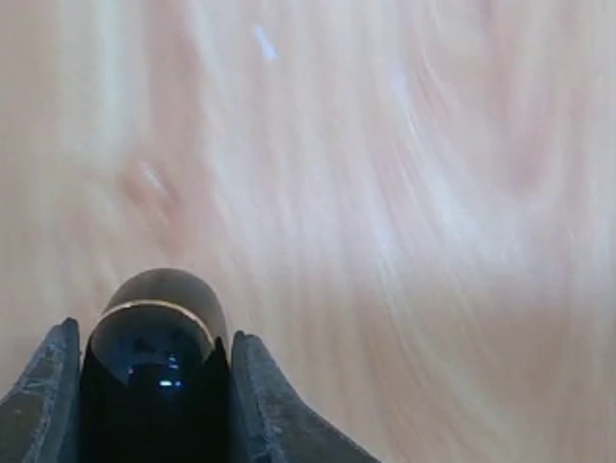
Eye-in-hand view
Checking: how far is the spot at pixel [519, 69] from the spot at pixel [224, 90] in mm?
Answer: 89 millimeters
Estimate the distance that separates the spot at pixel [35, 382] and the spot at pixel [154, 333]. [mm]
Answer: 21 millimeters
I'd like to know which is nearer the camera: the spot at pixel [154, 333] or the spot at pixel [179, 127].
Answer: the spot at pixel [154, 333]
